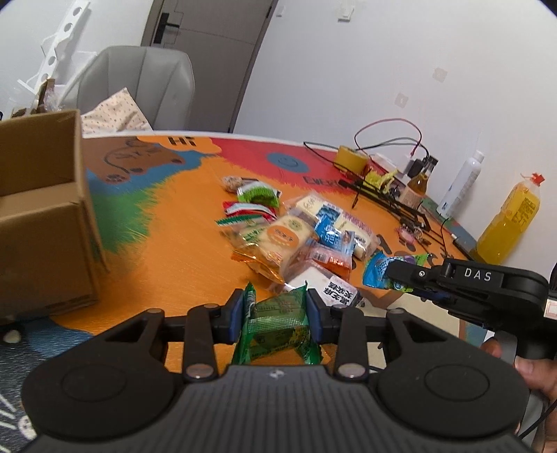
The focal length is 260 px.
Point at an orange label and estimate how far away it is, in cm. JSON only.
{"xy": [283, 236], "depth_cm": 24.7}
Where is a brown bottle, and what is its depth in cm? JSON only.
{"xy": [413, 195], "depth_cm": 54.9}
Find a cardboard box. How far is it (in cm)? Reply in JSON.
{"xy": [59, 246], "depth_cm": 11.6}
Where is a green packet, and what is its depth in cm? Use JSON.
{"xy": [275, 324], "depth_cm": 12.0}
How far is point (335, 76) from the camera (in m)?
1.11
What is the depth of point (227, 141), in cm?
52.7
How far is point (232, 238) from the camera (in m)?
0.28
